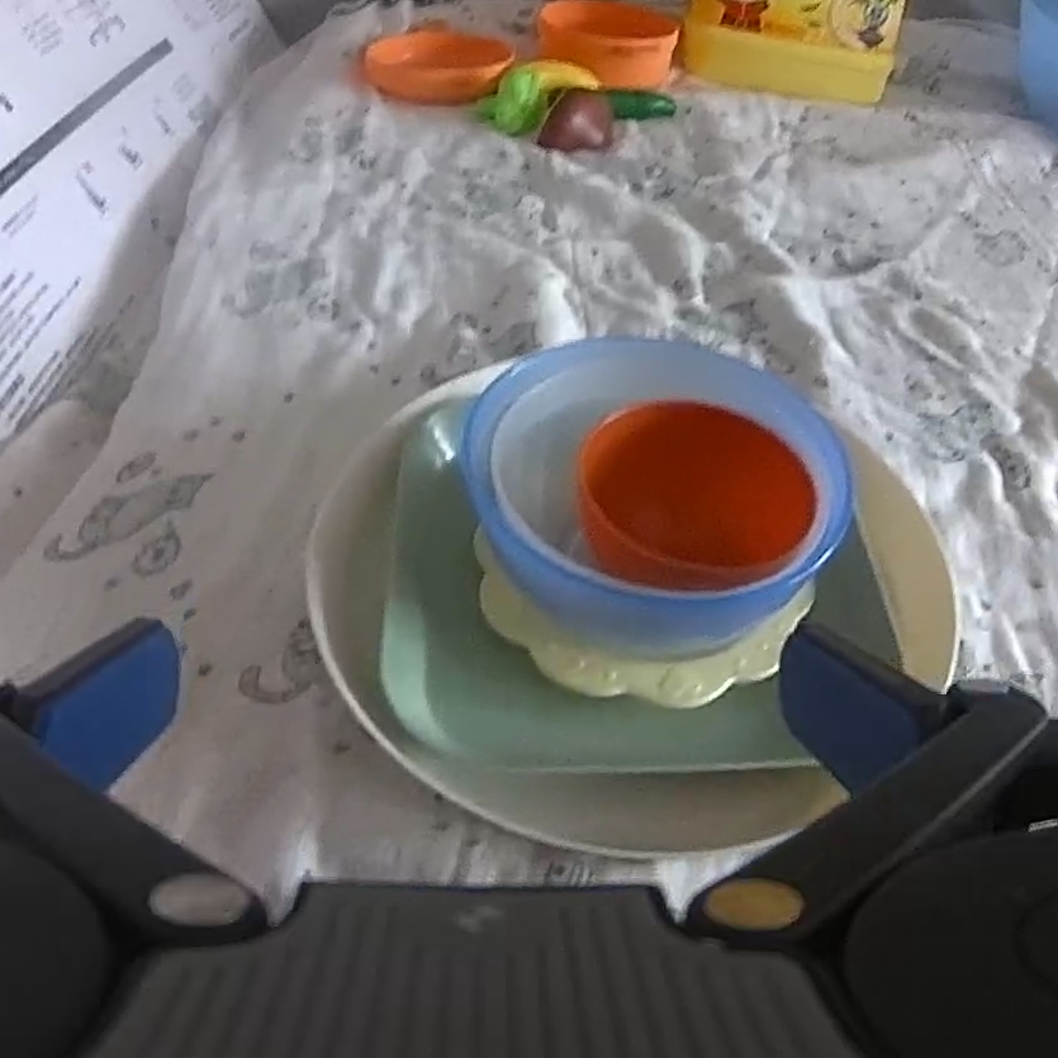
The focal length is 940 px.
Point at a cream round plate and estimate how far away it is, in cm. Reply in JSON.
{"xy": [909, 551], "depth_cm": 26.3}
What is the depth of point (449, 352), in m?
0.364
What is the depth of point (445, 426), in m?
0.312
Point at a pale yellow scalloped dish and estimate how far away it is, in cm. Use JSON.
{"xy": [631, 679], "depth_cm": 23.3}
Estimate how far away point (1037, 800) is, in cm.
7.9
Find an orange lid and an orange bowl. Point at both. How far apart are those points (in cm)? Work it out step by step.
Orange lid: pixel (435, 62), depth ≈ 58.8 cm
Orange bowl: pixel (700, 493), depth ≈ 26.3 cm
Difference across the image ≈ 26.3 cm
Depth difference = 58.8 − 26.3 = 32.5 cm
Distance = √(difference across the image² + depth difference²) = √(26.3² + 32.5²) = 41.8 cm
